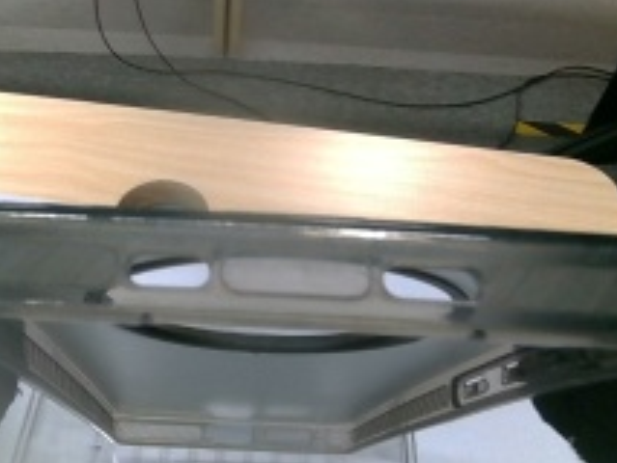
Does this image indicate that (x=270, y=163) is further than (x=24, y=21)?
No

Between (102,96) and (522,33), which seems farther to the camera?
(522,33)

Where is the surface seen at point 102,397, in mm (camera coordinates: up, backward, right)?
(-37, -134, -46)

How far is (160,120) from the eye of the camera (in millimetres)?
374

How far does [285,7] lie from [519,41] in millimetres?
614

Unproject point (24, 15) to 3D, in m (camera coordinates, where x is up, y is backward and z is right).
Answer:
(0.578, -1.586, -0.756)

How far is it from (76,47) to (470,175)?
55.22 inches

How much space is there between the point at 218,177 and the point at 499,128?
1276mm

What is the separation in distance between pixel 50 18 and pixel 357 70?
813mm

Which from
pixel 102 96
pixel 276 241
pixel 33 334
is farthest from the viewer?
pixel 102 96

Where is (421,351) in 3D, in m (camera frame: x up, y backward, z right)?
(-0.016, -0.086, 0.014)

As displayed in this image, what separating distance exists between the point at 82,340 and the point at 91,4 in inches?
69.89

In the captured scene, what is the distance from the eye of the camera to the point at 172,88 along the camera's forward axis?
1466 millimetres

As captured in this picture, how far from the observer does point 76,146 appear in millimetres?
350

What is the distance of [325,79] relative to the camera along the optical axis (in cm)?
154.6

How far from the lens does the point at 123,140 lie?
0.357m

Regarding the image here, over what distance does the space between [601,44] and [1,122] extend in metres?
1.733

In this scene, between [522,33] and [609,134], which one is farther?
[522,33]

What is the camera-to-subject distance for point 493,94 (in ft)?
5.200

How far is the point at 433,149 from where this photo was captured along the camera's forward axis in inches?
15.17

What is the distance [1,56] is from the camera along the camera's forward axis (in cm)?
147.3

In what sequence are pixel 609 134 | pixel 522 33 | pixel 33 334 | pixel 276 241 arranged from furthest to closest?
1. pixel 522 33
2. pixel 609 134
3. pixel 33 334
4. pixel 276 241

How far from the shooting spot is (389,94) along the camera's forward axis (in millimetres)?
1542
